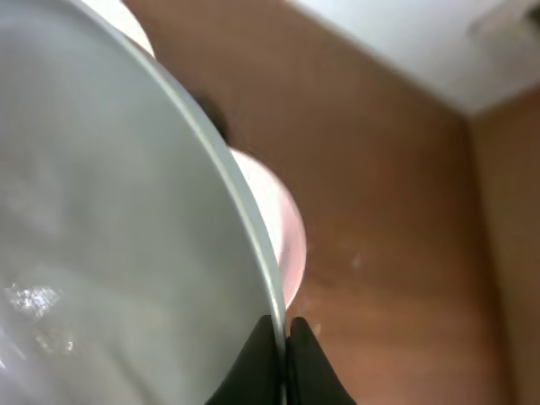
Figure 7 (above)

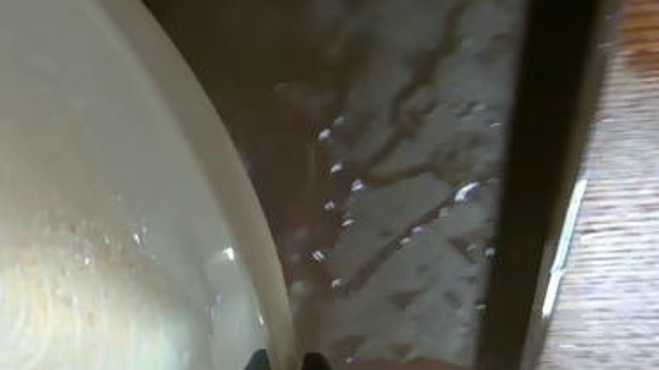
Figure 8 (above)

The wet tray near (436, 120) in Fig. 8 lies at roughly fifteen centimetres from the camera.
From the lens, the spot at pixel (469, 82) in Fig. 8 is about fifteen centimetres away.
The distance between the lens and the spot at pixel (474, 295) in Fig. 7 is sixty centimetres.
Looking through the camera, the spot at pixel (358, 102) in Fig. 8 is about fifteen centimetres away.
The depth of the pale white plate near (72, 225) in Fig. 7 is thirteen centimetres.
